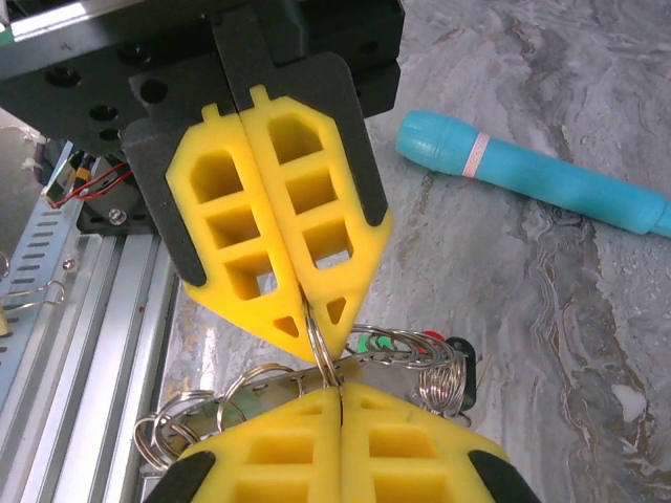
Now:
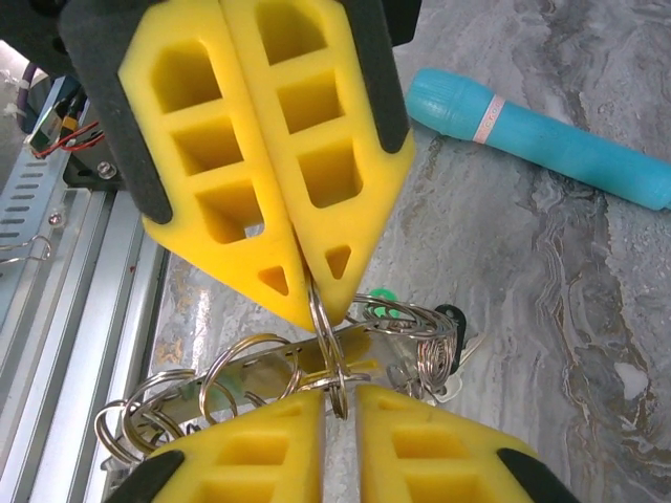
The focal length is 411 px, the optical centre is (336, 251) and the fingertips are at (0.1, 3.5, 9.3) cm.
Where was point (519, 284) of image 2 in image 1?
[514, 311]
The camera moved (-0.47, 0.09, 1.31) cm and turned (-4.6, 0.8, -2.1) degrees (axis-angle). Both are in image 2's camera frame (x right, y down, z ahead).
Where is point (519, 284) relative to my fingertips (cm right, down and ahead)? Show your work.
Match in image 1: (514, 311)
Lens distortion: small
Corrected for the turn = (514, 311) rotated by (4.6, -0.8, 2.1) degrees = (504, 284)
Disparity in x = 504 − 519 = -15 px
Pixels from centre = 504 − 336 = 168 px
Depth = (focal length × move right − pixels from centre × move ahead) ÷ disparity = (411 × (-0.47) − 168 × 1.31) ÷ (-15) = (-193.17 − 220.08) ÷ (-15) = -413.25 ÷ (-15) = 27.6 cm
Right of the camera = (x − centre x) × depth ÷ focal length = (519 − 336) × 27.6 ÷ 411 = 12.3 cm
Down from the camera = (y − centre y) × depth ÷ focal length = (284 − 251) × 27.6 ÷ 411 = 2.2 cm
From the fingertips = (right, down, depth) − fingertips = (12.3, 2.2, 27.6) − (0.1, 3.5, 9.3) = (12.2, -1.3, 18.3) cm
Between the fingers? no
